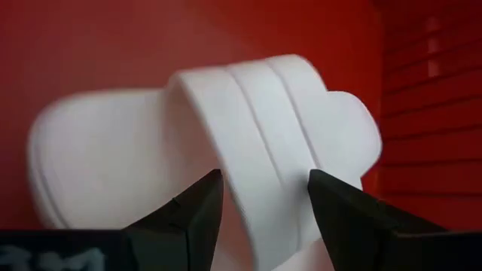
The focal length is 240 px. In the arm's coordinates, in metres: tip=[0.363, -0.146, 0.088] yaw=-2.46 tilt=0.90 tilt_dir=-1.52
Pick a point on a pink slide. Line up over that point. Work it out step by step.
Pink slide: at (227, 151)
Going straight down, the gripper lands at: (265, 177)
Error right in the image: about -0.020 m
Error up in the image: about 0.009 m
Image right, in the arm's axes = (cos(yaw), sin(yaw)) = (cos(-2.46), sin(-2.46)) = (-0.777, -0.630)
Image up, in the arm's axes = (-sin(yaw), cos(yaw)) = (0.630, -0.777)
Move = error right * image right + error up * image up = -0.020 * (-0.777, -0.630) + 0.009 * (0.630, -0.777) = (0.021, 0.006) m
New position = tip + move = (0.363, -0.146) + (0.021, 0.006) = (0.384, -0.140) m
Length of the move = sqrt(0.021^2 + 0.006^2) = 0.022 m
Lined up to begin with (within 0.02 m)? 0.022 >= 0.02, so no
